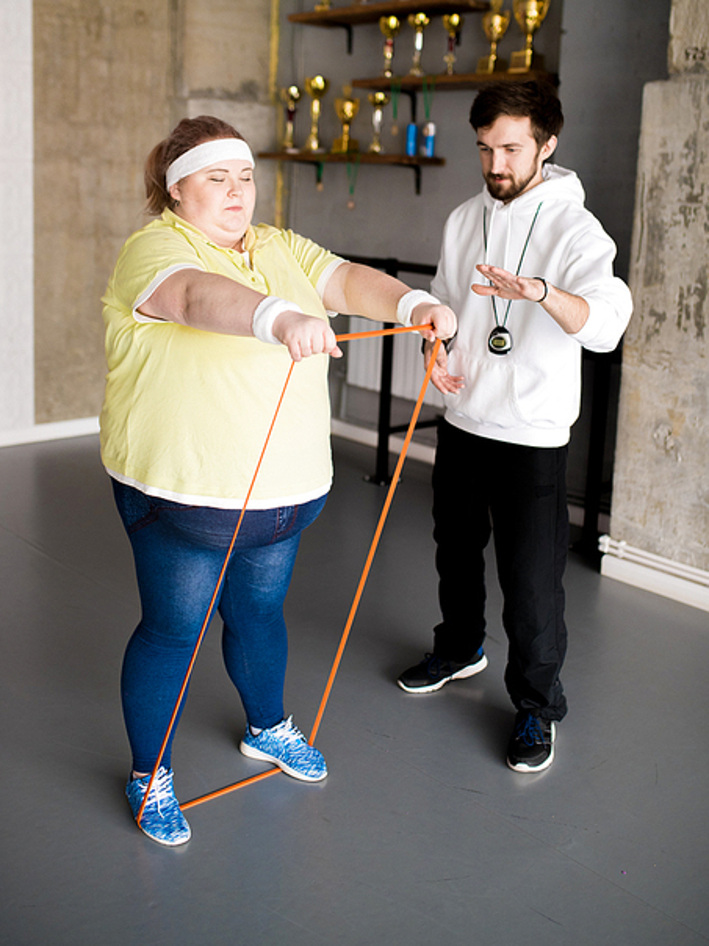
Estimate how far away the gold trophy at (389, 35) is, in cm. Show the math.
Opposite edges: (389, 15), (389, 77)
True size ~ 31.8 cm
Apparent size = 77 - 15 = 62 px
Focal length ~ 1030 px
Depth = focal length * true size / apparent size = 1030 * 31.8 / 62 = 528.3 cm
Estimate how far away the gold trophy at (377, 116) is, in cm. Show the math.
Opposite edges: (378, 91), (378, 153)
True size ~ 32.6 cm
Apparent size = 153 - 91 = 62 px
Depth = focal length * true size / apparent size = 1030 * 32.6 / 62 = 541.6 cm
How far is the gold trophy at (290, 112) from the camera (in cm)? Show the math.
Opposite edges: (290, 85), (292, 151)
True size ~ 38.2 cm
Apparent size = sqrt((292 - 290)**2 + (151 - 85)**2) = 66 px
Depth = focal length * true size / apparent size = 1030 * 38.2 / 66 = 596.2 cm
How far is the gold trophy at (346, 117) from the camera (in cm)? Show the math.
Opposite edges: (346, 85), (345, 152)
True size ~ 37.0 cm
Apparent size = sqrt((346 - 345)**2 + (152 - 85)**2) = 67 px
Depth = focal length * true size / apparent size = 1030 * 37.0 / 67 = 568.8 cm
